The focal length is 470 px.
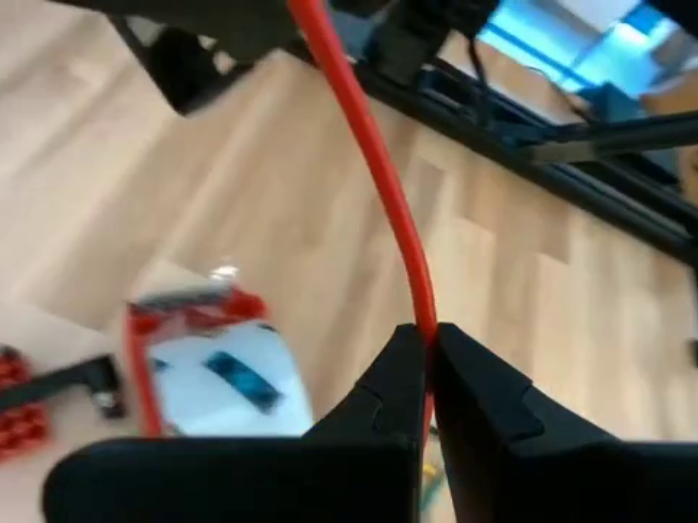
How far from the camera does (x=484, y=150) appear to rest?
42.2 centimetres

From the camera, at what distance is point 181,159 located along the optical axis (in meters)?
0.32

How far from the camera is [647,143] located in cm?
37.2

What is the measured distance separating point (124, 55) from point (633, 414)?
46.1cm

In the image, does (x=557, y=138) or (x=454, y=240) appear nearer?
(x=454, y=240)

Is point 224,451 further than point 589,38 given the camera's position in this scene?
No

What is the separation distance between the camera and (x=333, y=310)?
30.2 cm

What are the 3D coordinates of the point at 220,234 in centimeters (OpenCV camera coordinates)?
(-8.0, -1.7, 30.1)

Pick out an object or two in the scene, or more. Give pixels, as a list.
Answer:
- red cord [393,218]

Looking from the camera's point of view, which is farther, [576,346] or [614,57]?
[614,57]

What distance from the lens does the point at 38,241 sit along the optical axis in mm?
263

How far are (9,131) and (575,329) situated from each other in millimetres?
411

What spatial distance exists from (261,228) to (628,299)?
32.6cm

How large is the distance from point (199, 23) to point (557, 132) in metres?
0.39

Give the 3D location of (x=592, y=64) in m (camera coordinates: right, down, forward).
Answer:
(1.194, -0.966, 2.235)

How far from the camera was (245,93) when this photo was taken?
1.199ft

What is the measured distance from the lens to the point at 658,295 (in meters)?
0.42

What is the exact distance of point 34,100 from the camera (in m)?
0.30
